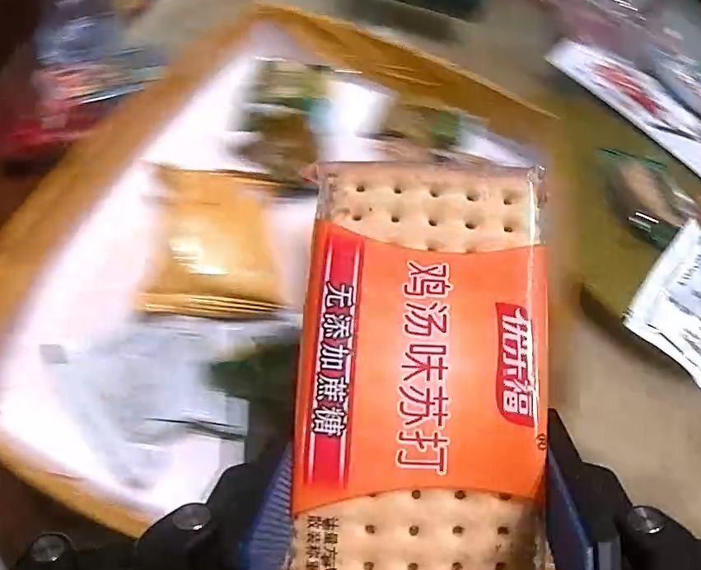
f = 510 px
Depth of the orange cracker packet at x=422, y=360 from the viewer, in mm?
105 millimetres

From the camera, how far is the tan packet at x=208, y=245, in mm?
202 millimetres

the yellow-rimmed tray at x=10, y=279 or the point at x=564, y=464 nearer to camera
The point at x=564, y=464

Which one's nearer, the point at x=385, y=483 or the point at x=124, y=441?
The point at x=385, y=483

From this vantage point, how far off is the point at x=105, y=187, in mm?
227 millimetres

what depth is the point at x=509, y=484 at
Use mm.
94 millimetres

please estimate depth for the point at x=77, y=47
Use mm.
347 millimetres

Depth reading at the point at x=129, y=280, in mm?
212 millimetres

